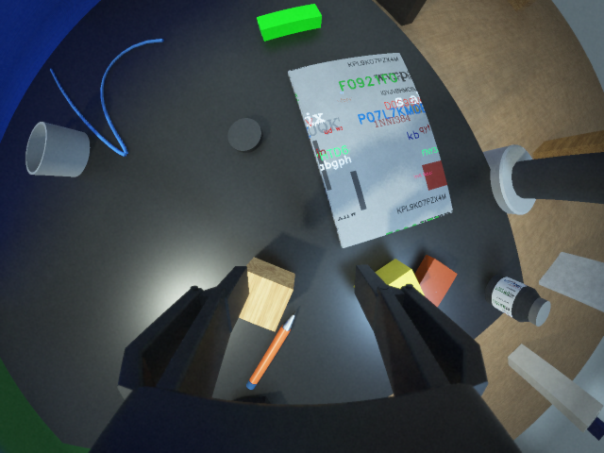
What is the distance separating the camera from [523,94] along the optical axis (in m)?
1.022

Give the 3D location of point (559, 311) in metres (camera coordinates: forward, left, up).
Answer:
(1.207, -2.416, -0.802)

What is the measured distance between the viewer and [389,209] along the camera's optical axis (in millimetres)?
224

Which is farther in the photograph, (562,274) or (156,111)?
(562,274)

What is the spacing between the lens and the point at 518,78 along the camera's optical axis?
3.308 ft

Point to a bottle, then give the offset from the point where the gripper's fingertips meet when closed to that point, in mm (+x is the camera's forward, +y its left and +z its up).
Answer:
(517, 300), offset (16, -242, -44)

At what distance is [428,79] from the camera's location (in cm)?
21.7

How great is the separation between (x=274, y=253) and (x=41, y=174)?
1.032 feet

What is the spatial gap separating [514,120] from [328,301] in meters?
1.802

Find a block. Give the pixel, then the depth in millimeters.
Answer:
(267,293), 197 millimeters

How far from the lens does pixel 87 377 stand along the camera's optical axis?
0.271 metres

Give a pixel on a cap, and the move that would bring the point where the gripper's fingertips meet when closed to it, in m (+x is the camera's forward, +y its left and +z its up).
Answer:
(245, 135), offset (0.048, 0.054, 0.126)

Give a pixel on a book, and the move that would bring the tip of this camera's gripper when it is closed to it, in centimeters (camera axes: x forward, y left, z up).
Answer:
(371,145), offset (5.0, -6.7, 11.7)

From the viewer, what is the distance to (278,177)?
231mm

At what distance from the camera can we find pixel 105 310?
0.822 ft

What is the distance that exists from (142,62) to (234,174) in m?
0.216

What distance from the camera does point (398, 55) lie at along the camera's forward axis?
205 millimetres

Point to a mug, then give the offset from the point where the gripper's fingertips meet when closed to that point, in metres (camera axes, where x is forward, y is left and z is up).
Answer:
[58, 151], offset (0.003, 0.292, 0.129)

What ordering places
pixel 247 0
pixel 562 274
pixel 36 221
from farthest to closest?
pixel 562 274, pixel 36 221, pixel 247 0

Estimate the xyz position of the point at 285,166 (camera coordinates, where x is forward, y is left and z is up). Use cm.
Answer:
(23.0, 1.6, 5.9)

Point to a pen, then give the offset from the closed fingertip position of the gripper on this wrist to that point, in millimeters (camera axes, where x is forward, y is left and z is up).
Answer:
[271, 352], offset (73, 34, -101)

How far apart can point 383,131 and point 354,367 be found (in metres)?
0.269

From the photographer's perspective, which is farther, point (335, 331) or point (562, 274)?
point (562, 274)
